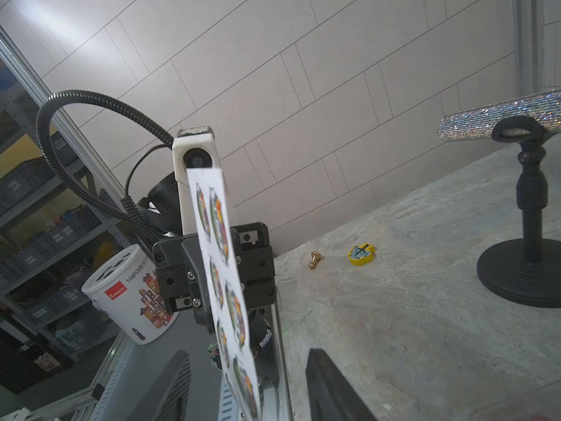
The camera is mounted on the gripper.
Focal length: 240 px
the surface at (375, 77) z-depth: 629 millimetres.
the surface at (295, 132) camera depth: 660 millimetres.
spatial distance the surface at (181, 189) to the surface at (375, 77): 601 millimetres.
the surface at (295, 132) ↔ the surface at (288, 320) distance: 439 millimetres.
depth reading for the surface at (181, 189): 191 millimetres.
